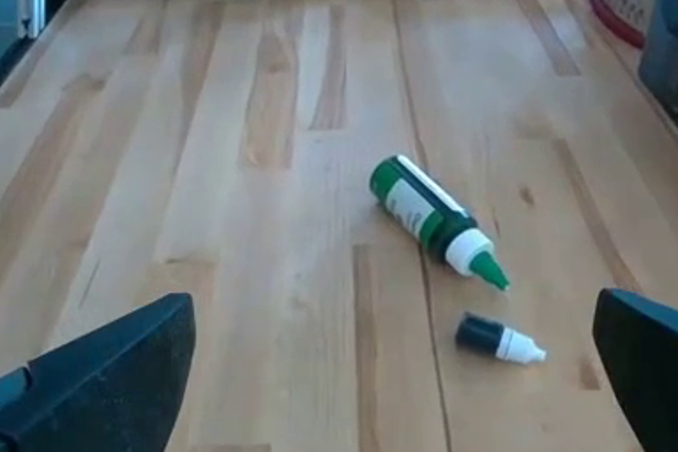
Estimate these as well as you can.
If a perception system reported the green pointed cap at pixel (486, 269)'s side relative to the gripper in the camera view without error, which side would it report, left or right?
Right
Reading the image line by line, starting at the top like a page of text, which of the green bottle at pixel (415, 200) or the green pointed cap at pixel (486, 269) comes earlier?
The green bottle
